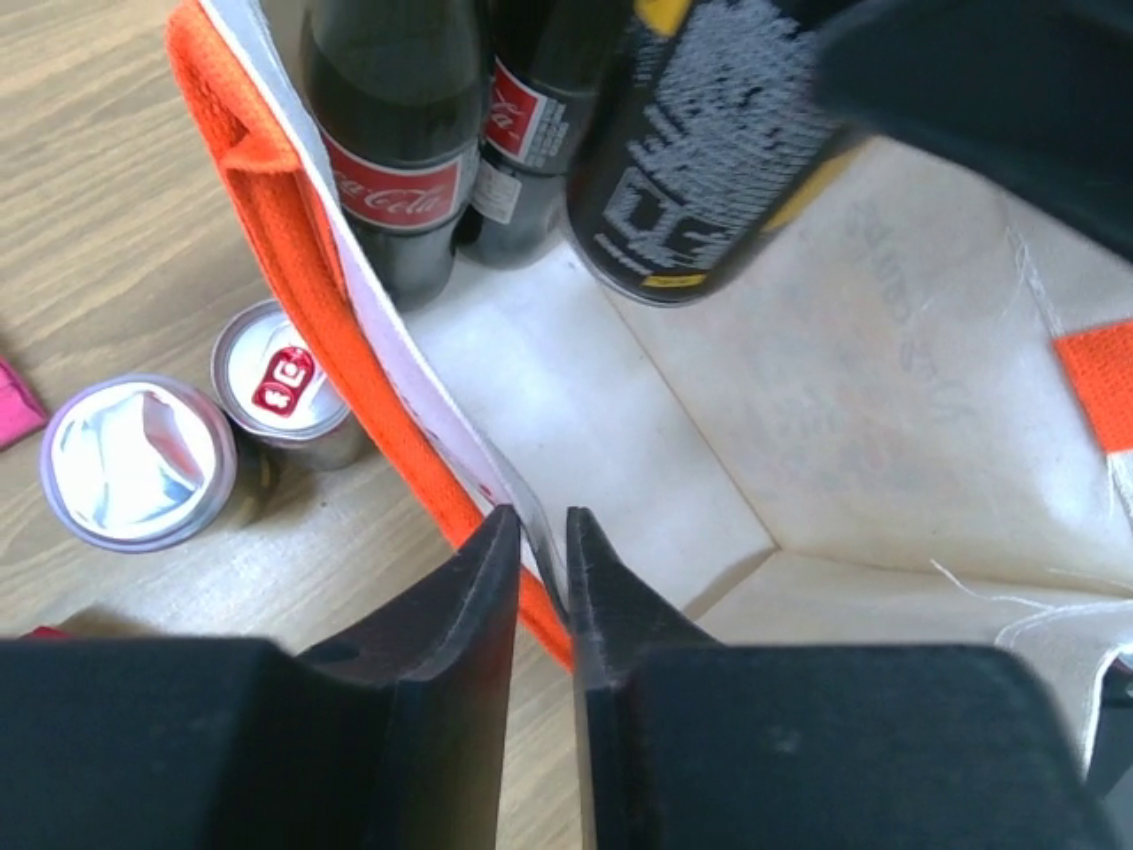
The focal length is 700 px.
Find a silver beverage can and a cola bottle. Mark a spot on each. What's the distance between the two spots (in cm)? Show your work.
Silver beverage can: at (147, 468), depth ≈ 21.2 cm
Cola bottle: at (395, 69), depth ≈ 19.0 cm
Offset across the image ≈ 13.8 cm
Depth offset = 21.2 - 19.0 = 2.2 cm
Total distance = √(offset across the image² + depth offset²) = √(13.8² + 2.2²) = 14.0 cm
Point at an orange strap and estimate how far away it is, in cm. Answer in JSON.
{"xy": [269, 186], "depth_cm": 14.6}
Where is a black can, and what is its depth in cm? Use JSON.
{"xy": [710, 149], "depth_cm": 13.1}
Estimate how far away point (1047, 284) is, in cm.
20.6
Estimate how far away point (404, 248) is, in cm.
28.4
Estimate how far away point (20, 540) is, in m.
0.328
